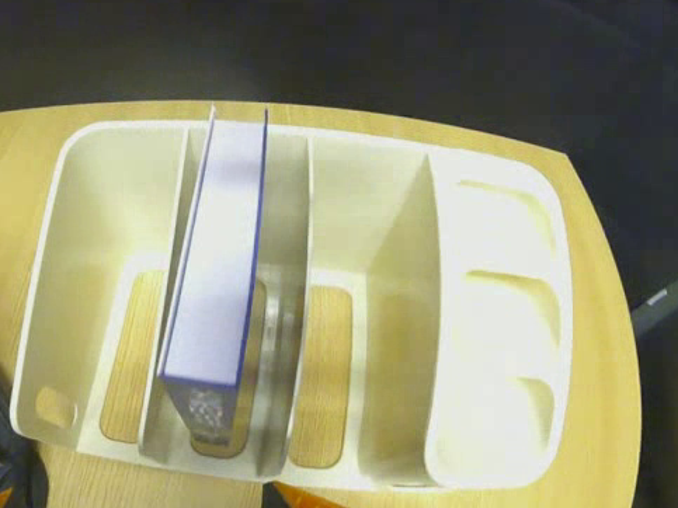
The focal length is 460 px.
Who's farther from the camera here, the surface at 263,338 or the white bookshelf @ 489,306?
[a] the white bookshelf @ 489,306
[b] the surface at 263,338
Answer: [b]
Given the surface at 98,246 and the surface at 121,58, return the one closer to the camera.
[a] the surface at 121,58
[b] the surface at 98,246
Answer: [b]
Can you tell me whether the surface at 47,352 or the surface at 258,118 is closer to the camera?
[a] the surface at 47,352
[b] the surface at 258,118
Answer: [a]
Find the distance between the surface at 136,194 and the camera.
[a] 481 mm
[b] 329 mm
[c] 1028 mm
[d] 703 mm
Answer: [b]
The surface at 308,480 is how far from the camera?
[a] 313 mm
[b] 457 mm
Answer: [a]
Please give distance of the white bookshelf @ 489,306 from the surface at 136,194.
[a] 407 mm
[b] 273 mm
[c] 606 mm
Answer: [b]
